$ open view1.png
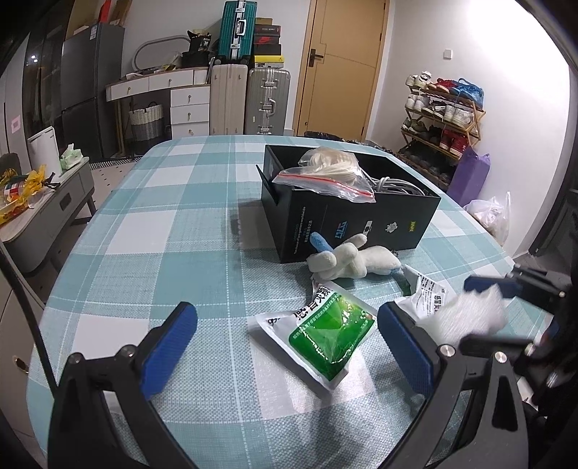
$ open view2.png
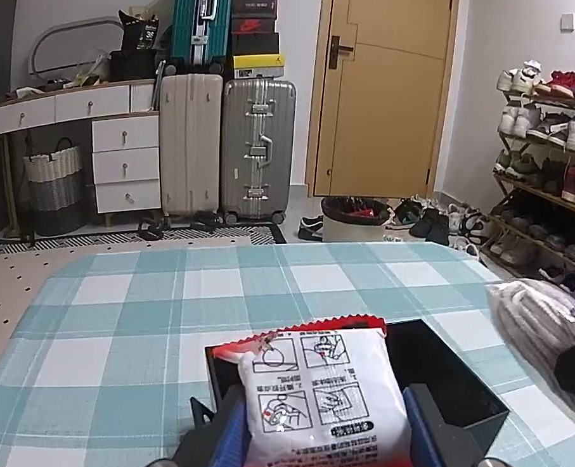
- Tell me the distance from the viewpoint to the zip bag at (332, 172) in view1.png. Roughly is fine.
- ~17 cm.
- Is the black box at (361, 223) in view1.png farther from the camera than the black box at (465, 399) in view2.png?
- No.
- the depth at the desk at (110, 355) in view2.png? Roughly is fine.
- ~35 cm.
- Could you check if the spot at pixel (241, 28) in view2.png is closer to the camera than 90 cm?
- No.
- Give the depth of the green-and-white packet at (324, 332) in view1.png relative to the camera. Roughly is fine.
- ~14 cm.
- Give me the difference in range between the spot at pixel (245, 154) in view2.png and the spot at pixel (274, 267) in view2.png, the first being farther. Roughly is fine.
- ~132 cm.
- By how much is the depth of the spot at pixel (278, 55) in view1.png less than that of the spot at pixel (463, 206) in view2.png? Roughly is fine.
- 72 cm.
